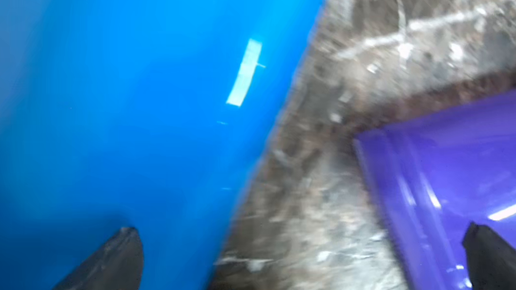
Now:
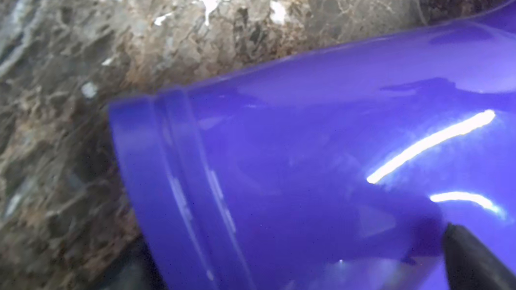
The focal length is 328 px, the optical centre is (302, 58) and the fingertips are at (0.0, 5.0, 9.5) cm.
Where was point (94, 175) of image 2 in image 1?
[342, 169]
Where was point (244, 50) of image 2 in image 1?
[430, 85]
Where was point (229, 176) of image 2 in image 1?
[438, 189]
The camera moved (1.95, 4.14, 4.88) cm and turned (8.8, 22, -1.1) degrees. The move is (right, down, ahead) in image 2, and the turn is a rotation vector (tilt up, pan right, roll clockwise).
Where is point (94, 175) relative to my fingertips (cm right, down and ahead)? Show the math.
In image 1: (342, 169)
Lens distortion: small
With the camera's turn undone = (342, 169) rotated by (-8.8, -22, 1.1) degrees = (209, 233)
Parallax in x = 209 - 94 = 115 px
Pixels from centre = 209 - 302 = -93 px
Depth = (focal length * move right - pixels from centre * move ahead) / parallax = (328 * 1.95 - (-93) * 4.88) / 115 = (639.6 - (-453.84)) / 115 = 1093.44 / 115 = 9.5 cm
Right of the camera ≈ -6.0 cm
Down from the camera ≈ 3.2 cm
Offset = (right, down, depth) - fingertips = (-6.0, 3.2, 9.5) - (0.0, 5.0, 9.5) = (-6.0, -1.8, 0.0) cm
Is that point where the fingertips would close? no
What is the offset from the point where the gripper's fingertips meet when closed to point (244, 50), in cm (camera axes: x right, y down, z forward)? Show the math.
In image 1: (430, 85)
Lens distortion: small
With the camera's turn undone = (430, 85) rotated by (-8.8, -22, 1.1) degrees = (298, 135)
Parallax in y = 135 - 50 = 85 px
Pixels from centre = 135 - 58 = 77 px
Depth = (focal length * move down - pixels from centre * move ahead) / parallax = (328 * 4.14 - 77 * 4.88) / 85 = (1357.92 - 375.76) / 85 = 982.16 / 85 = 11.6 cm
Right of the camera = (x - centre x) * depth / focal length = (244 - 302) * 11.6 / 328 = -2.1 cm
Down from the camera = (y - centre y) * depth / focal length = (50 - 58) * 11.6 / 328 = -0.3 cm
Offset = (right, down, depth) - fingertips = (-2.1, -0.3, 11.6) - (0.0, 5.0, 9.5) = (-2.1, -5.3, 2.1) cm
Is that point where the fingertips would close? no
